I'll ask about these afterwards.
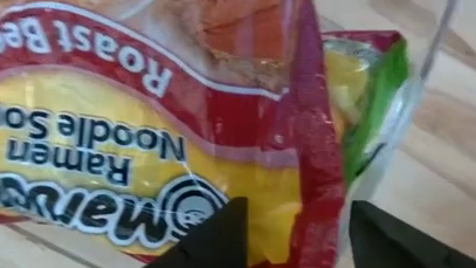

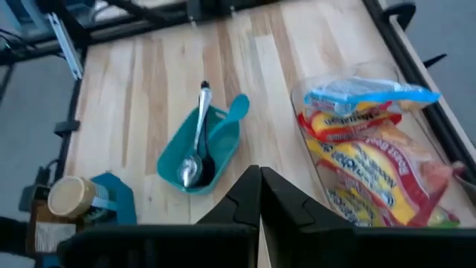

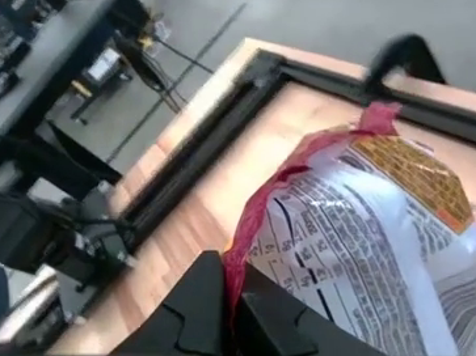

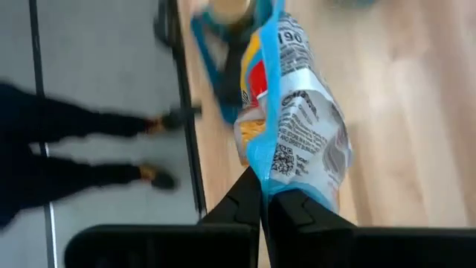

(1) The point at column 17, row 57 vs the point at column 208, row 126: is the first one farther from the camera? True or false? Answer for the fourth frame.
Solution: true
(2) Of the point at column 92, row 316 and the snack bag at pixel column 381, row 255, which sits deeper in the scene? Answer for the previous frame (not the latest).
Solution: the point at column 92, row 316
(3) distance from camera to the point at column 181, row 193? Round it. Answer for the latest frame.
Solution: 129 centimeters
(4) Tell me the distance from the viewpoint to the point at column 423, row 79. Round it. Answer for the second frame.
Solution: 45 centimeters
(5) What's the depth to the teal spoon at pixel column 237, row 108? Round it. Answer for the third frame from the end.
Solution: 42 centimeters
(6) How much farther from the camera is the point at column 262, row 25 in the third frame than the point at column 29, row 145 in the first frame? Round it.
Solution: 256 centimeters
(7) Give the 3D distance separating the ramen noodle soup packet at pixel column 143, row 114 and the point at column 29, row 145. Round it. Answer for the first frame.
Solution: 4 centimeters
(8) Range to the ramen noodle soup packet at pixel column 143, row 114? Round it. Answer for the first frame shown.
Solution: 11 centimeters
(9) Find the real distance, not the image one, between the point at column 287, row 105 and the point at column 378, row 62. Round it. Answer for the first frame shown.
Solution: 4 centimeters
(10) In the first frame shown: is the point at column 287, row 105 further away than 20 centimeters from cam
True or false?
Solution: false
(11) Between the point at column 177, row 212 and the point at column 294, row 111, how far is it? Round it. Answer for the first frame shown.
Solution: 4 centimeters
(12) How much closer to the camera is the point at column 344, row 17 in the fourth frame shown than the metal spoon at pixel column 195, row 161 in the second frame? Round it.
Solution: 8 centimeters
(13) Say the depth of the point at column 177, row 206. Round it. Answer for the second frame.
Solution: 44 centimeters
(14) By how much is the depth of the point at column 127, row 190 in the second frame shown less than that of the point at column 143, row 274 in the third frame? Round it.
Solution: 9 centimeters
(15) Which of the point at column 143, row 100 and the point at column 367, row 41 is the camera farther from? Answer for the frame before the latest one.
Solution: the point at column 143, row 100
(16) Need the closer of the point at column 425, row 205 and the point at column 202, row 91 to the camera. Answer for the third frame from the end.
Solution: the point at column 425, row 205
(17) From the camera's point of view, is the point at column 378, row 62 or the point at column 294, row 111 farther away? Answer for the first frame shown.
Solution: the point at column 378, row 62
